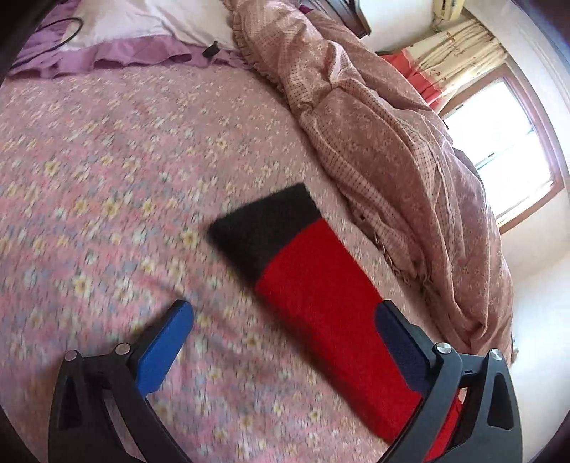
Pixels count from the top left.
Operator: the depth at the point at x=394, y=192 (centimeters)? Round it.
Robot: 21 centimeters.
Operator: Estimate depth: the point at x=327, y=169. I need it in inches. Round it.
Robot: 9 inches.
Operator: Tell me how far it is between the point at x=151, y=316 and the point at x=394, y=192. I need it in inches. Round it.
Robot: 9 inches.
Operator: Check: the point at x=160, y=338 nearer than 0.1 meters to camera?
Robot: Yes.
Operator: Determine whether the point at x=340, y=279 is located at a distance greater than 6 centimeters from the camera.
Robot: Yes.
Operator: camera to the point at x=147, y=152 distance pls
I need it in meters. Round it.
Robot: 0.11 meters.
